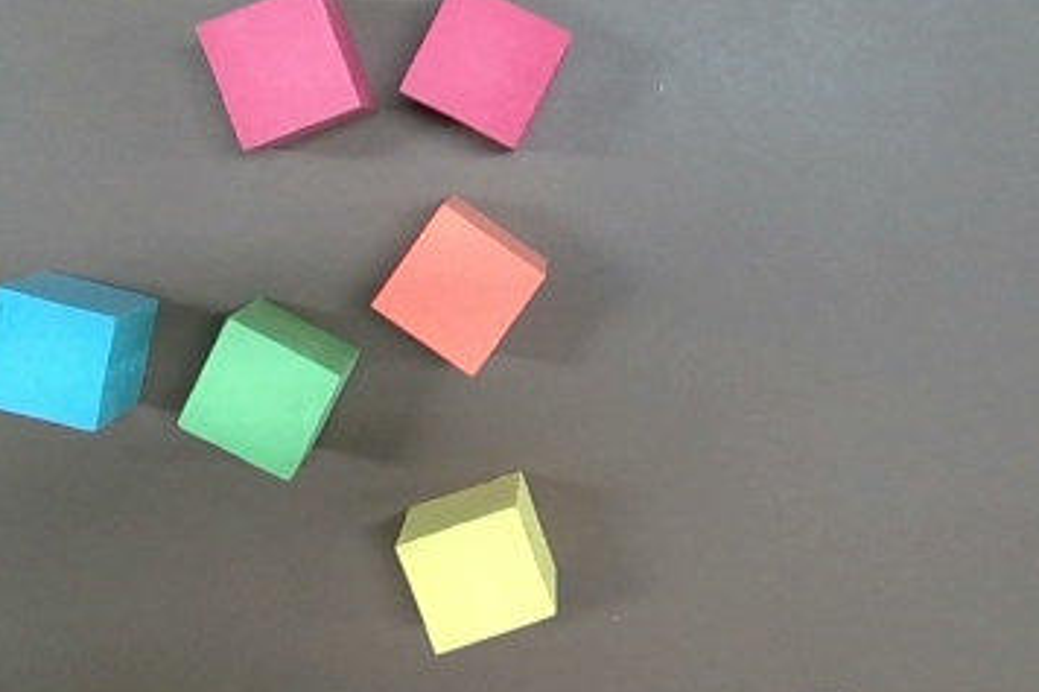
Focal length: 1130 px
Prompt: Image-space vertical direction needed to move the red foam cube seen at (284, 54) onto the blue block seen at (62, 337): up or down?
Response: down

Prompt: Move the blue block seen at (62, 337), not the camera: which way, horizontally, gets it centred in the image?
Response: right

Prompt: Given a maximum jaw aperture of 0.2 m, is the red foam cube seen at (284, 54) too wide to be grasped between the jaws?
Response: no

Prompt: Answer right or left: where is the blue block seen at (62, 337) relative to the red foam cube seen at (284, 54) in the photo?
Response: left

